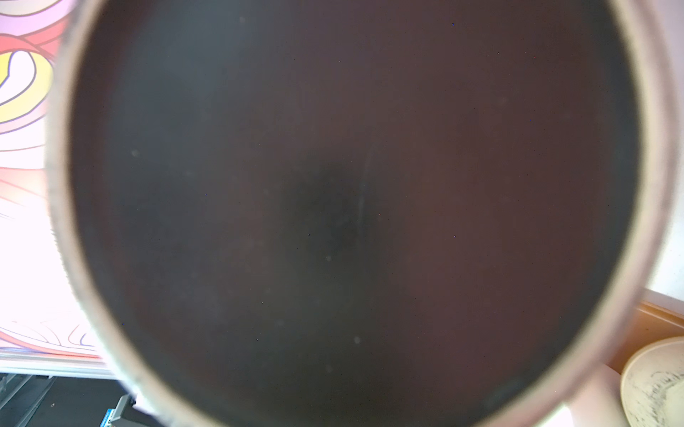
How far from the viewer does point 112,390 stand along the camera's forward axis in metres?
0.683

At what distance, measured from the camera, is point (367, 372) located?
0.057 m

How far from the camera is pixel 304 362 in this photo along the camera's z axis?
0.192ft

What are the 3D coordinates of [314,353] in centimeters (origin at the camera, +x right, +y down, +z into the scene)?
(-0.4, 3.2, 5.8)

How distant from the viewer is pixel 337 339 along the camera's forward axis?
0.192 ft

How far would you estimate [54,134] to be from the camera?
0.157 feet

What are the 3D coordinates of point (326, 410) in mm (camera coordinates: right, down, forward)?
(-1, 43, 56)

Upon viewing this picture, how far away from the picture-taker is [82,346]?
0.612 metres

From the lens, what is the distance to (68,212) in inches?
1.92

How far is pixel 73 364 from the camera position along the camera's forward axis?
1.987ft

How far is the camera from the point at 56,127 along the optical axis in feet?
0.157

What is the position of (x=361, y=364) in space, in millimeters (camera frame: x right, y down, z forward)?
(7, 34, 57)

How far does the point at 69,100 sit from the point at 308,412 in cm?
8.3
